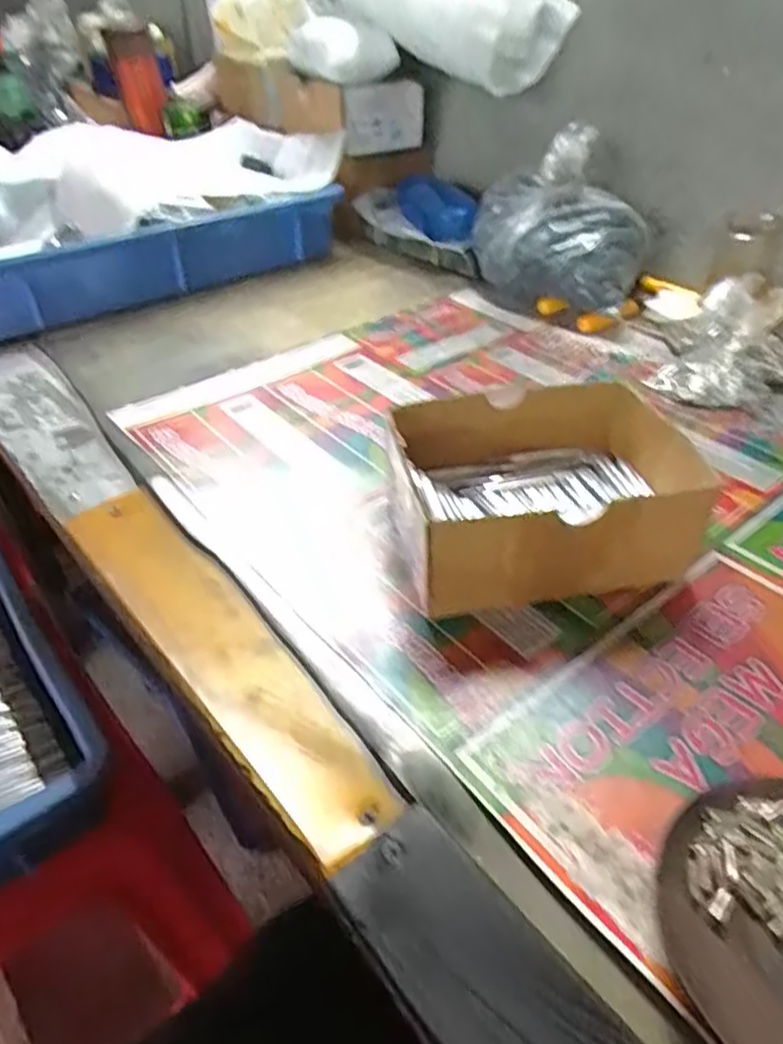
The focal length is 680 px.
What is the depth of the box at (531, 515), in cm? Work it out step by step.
Endpoints: (390, 519), (714, 473)
True span ≈ 19.5 cm
Apparent span = √((714 - 390)² + (519 - 473)²) = 327 px
Depth = focal length × true span / apparent span = 680 × 19.5 / 327 = 40.6 cm
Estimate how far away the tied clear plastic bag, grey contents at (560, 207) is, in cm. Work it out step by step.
Endpoints: (580, 122), (580, 313)
True span ≈ 18.7 cm
Apparent span = 313 - 122 = 191 px
Depth = focal length × true span / apparent span = 680 × 18.7 / 191 = 66.6 cm
